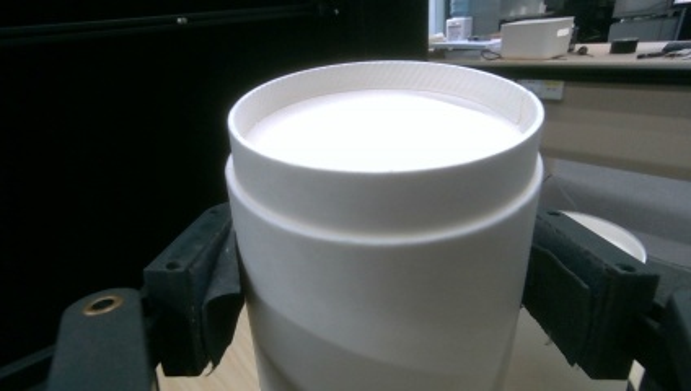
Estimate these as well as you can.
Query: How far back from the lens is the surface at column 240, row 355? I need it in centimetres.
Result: 41.4 cm
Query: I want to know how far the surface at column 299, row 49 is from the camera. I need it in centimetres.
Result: 115.3 cm
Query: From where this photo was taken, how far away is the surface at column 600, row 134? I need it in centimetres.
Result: 142.2 cm
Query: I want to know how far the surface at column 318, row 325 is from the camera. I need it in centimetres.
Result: 6.4 cm
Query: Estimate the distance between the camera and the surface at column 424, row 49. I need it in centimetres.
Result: 126.4 cm
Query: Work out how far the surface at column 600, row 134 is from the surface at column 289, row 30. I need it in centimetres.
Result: 127.7 cm
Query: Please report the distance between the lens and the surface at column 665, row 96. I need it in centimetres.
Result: 125.2 cm
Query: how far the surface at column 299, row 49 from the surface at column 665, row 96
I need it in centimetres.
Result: 130.0 cm
